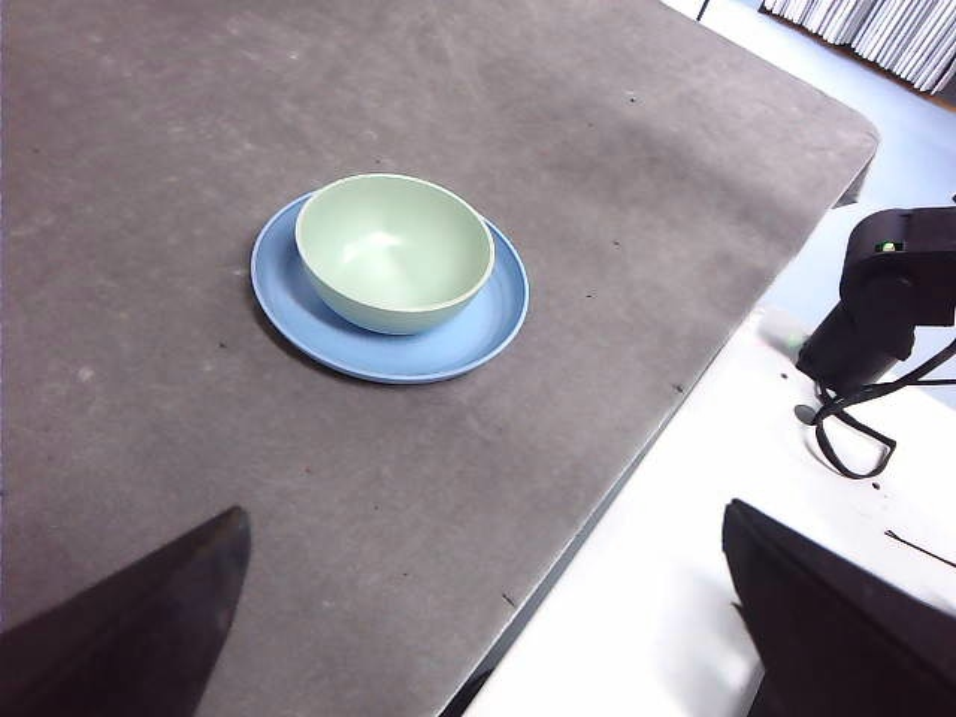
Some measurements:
How far apart sideways are the gripper tips and the bowl seen at (393,251), and in what direction (cm)?
left by 7.6
Going 90 cm along the direction the fingers point: short of the bowl seen at (393,251) still?
no
